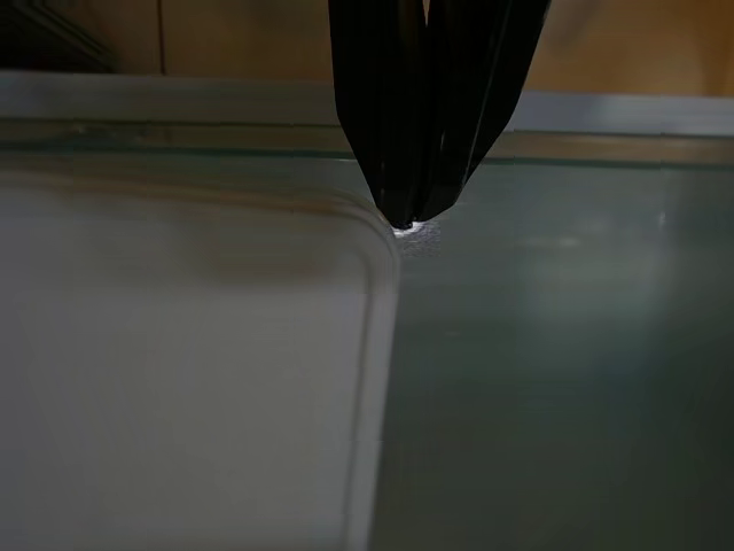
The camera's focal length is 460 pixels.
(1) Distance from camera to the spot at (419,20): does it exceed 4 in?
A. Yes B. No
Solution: B. No
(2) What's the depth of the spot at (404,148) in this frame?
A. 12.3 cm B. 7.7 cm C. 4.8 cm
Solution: B. 7.7 cm
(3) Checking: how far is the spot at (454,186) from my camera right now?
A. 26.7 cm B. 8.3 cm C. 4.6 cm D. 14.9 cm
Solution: B. 8.3 cm
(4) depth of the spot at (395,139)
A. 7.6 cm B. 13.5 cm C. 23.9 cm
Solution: A. 7.6 cm
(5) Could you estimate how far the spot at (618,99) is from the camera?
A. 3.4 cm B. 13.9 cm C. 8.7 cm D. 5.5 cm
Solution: B. 13.9 cm
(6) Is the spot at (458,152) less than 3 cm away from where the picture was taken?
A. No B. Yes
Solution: A. No
